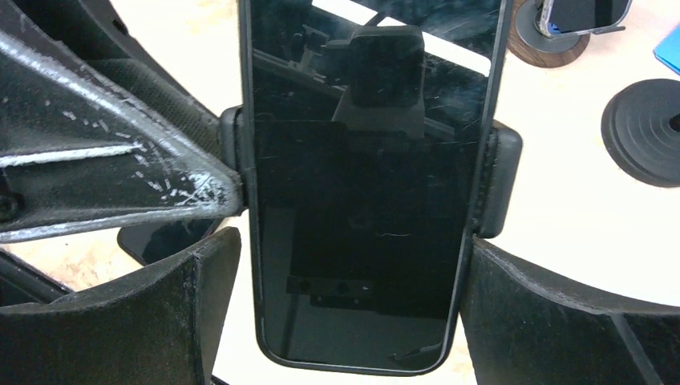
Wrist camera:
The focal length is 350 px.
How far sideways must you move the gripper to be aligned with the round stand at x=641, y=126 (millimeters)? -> right: 289
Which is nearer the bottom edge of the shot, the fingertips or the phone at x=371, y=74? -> The fingertips
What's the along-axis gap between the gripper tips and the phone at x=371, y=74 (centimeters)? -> 0.6
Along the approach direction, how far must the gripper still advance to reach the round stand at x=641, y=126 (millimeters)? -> 182
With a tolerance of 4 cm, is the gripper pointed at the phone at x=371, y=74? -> No
